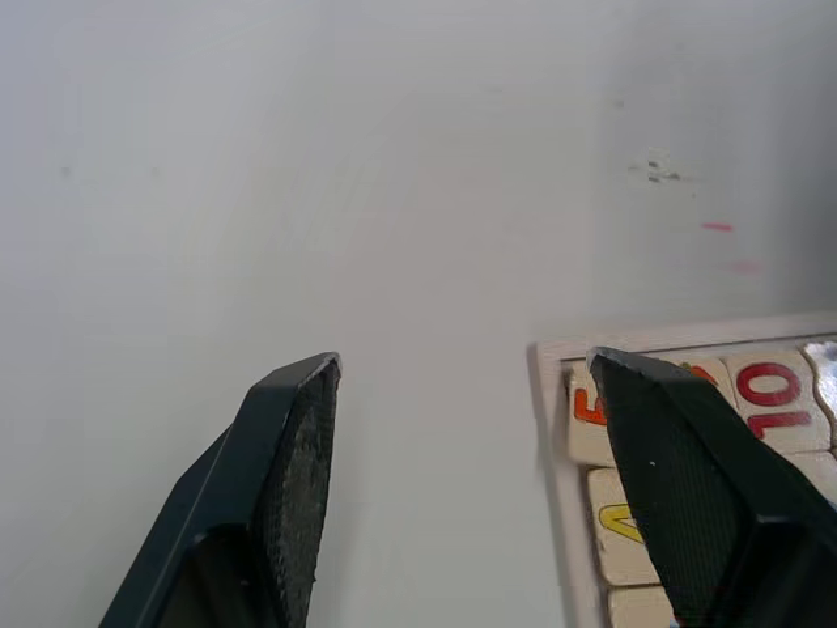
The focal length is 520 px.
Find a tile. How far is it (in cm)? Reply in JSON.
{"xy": [774, 382], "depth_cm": 17.6}
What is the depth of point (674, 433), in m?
0.07
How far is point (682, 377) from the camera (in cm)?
7.8
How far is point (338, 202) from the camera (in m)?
0.22
